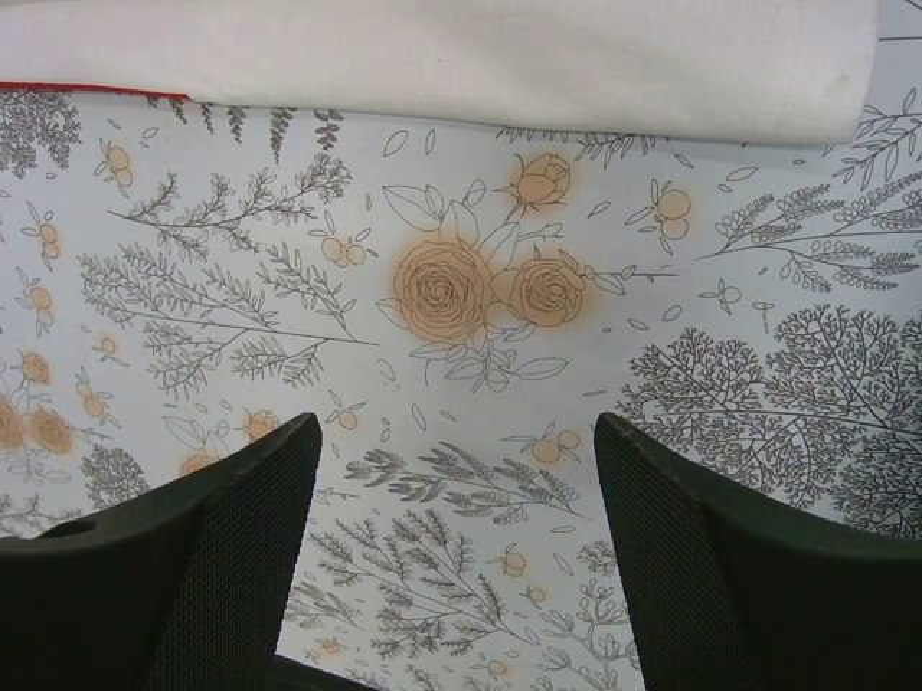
Going by the photo, to move the white cloth near column 741, row 71 to where the red strip near column 94, row 87 is, would you go right or left? Left.
If the gripper were moved 30 cm forward, would its fingertips pass beyond the red strip near column 94, row 87? Yes.
